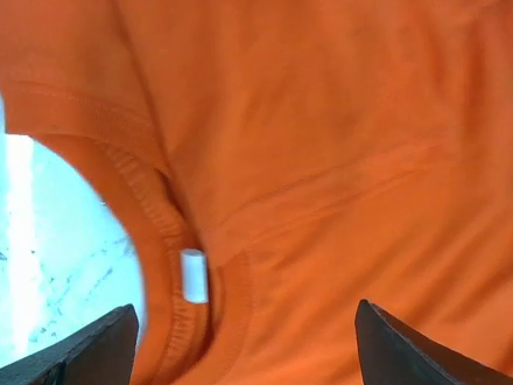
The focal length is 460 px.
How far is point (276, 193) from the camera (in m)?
0.239
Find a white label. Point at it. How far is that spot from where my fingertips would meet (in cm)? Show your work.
Where the fingertips would meet: at (244, 316), depth ≈ 14.9 cm
White label: at (194, 274), depth ≈ 23.1 cm
Ahead = object depth - fingertip depth = 23.1 - 14.9 = 8.2 cm
Right of the fingertips ≈ -2.6 cm
Down from the fingertips ≈ -1.1 cm
Straight-line distance = √(ahead² + right² + down²) = √(8.2² + (-2.6)² + (-1.1)²) = 8.7 cm
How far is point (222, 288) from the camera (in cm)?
24.8
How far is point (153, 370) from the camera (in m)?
0.254
